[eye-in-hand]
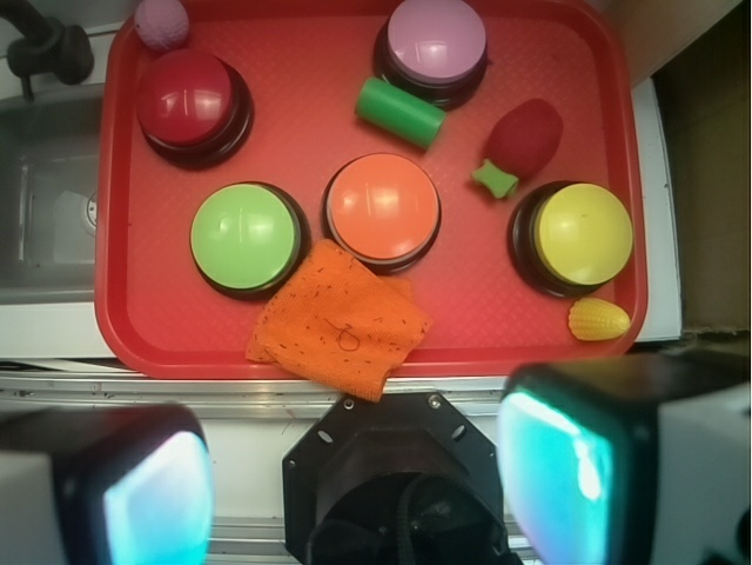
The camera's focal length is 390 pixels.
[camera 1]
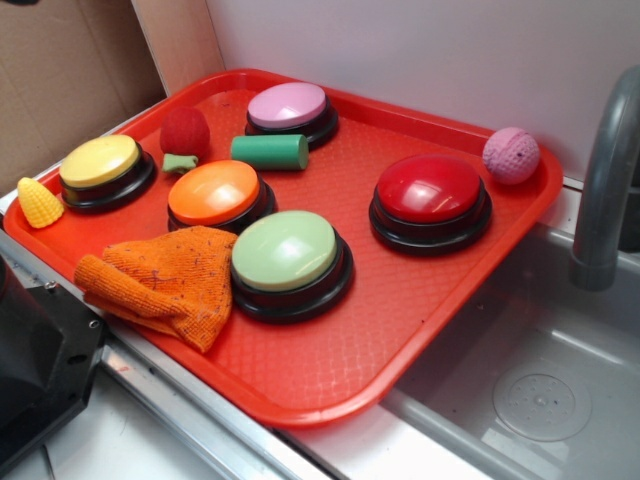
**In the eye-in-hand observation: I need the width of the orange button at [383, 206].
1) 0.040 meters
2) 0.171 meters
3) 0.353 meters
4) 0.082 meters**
4) 0.082 meters

